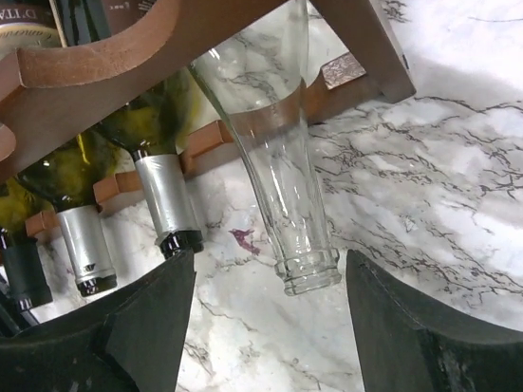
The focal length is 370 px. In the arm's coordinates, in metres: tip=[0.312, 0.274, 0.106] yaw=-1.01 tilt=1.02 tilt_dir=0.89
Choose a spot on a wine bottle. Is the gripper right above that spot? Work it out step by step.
Wine bottle: pixel (280, 184)
Going straight down, the gripper lands at: (304, 255)
Gap right in the picture ≈ -0.014 m
Gap up in the picture ≈ 0.036 m
Picture right, in the arm's axes = (cos(yaw), sin(yaw)) = (cos(-1.01), sin(-1.01)) = (0.532, -0.847)
Picture up, in the arm's axes = (-sin(yaw), cos(yaw)) = (0.847, 0.532)
Move = gap right × picture right + gap up × picture up = -0.014 × (0.532, -0.847) + 0.036 × (0.847, 0.532) = (0.023, 0.031) m
New position = tip + move = (0.312, 0.274) + (0.023, 0.031) = (0.335, 0.305) m
Distance to move = √(0.023² + 0.031²) = 0.039 m
Lined up (within 0.02 m)? 0.039 ≥ 0.02, so no
